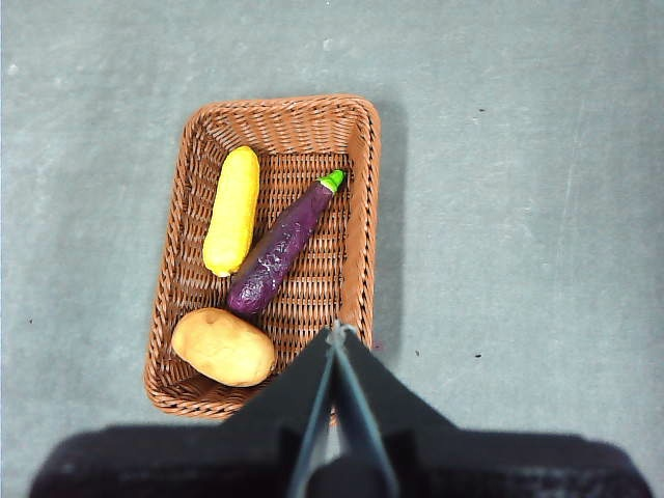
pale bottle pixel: No pale bottle visible.
deeper of the basket @ [365, 208] and the point at [287, 170]: The point at [287, 170].
the point at [16, 186] to the point at [556, 315] depth separation: 5 inches.
3D distance between the point at [514, 330] and the point at [320, 459]: 14 inches.
